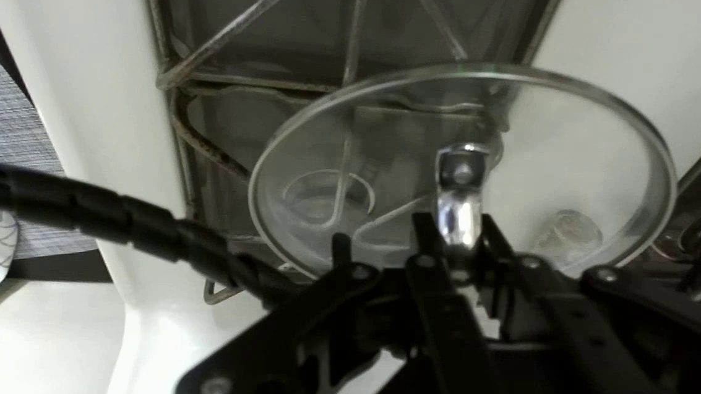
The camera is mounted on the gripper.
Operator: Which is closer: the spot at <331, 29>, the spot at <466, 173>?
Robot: The closer one is the spot at <466, 173>.
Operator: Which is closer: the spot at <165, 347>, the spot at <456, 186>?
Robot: The closer one is the spot at <456, 186>.
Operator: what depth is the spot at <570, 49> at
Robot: It's 26.9 cm away.
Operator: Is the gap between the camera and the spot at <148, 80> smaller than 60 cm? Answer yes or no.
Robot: yes
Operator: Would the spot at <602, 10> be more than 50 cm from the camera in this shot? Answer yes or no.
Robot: no
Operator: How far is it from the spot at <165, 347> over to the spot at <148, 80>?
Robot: roughly 27.7 cm
